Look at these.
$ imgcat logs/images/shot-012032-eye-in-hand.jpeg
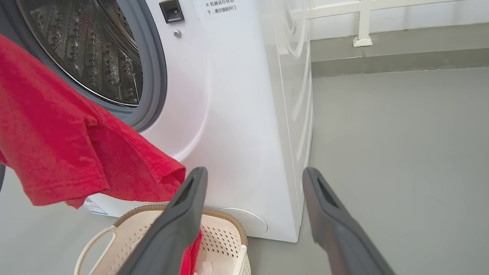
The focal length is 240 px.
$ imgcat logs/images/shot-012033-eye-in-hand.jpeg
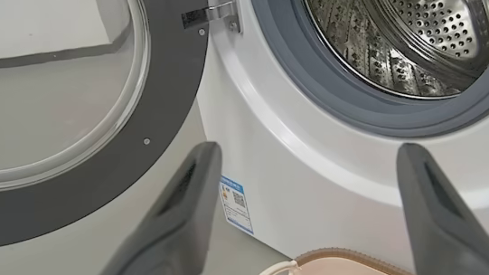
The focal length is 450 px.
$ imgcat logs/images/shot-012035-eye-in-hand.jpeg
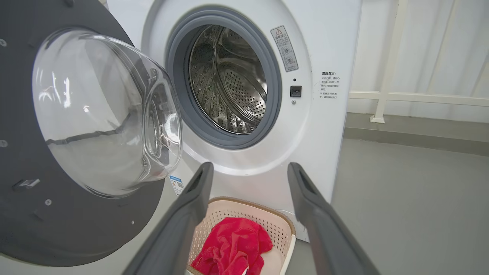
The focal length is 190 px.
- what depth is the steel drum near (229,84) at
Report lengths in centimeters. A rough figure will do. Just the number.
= 88
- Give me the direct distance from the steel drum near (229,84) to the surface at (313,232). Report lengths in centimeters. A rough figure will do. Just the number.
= 89
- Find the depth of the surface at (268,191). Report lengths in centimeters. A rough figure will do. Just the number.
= 55
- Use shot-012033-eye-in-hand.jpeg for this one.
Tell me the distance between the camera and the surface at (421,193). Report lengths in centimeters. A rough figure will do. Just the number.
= 9
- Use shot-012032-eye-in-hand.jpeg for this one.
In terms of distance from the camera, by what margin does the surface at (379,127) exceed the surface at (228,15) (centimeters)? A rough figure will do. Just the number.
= 53
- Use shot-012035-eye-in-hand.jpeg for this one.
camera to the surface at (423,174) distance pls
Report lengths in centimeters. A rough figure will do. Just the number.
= 82
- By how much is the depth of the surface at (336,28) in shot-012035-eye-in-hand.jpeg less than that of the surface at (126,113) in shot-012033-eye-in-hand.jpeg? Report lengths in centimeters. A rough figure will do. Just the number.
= 26
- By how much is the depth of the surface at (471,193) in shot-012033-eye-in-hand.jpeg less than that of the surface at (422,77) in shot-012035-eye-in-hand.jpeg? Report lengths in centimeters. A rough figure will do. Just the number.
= 59
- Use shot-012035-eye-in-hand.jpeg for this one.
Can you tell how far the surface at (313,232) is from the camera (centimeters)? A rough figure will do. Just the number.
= 7
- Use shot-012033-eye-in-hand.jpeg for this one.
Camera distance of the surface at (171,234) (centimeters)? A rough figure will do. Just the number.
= 8
